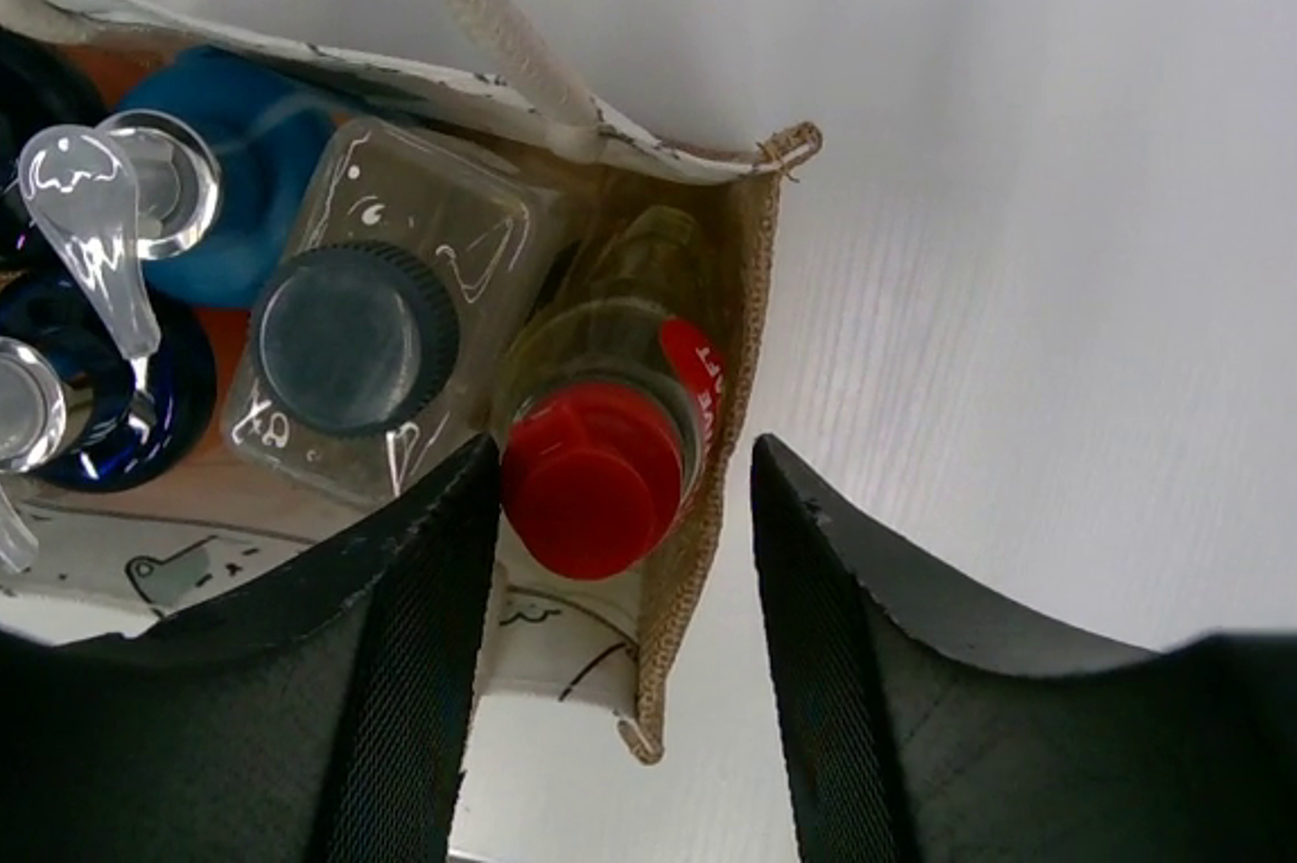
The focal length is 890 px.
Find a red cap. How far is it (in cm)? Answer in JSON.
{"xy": [590, 457], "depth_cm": 12.9}
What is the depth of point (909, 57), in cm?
31.7
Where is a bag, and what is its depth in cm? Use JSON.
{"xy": [150, 552], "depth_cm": 19.4}
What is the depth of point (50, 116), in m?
0.188
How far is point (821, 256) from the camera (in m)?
0.327
